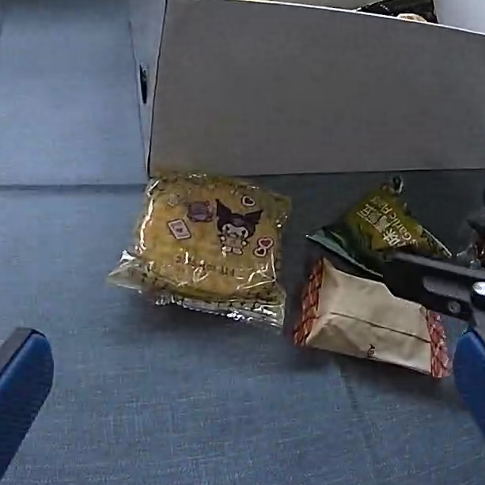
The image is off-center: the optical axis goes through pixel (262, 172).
Report the vector from the camera to the green pea packet as three numbers in centimeters, with axes x right, y down, z forward. (6.6, 2.3, 26.1)
What is the position of the yellow cartoon cracker pack in centimeters, measured from the camera along the axes x right, y down, z forward? (-2.5, 2.9, 24.3)
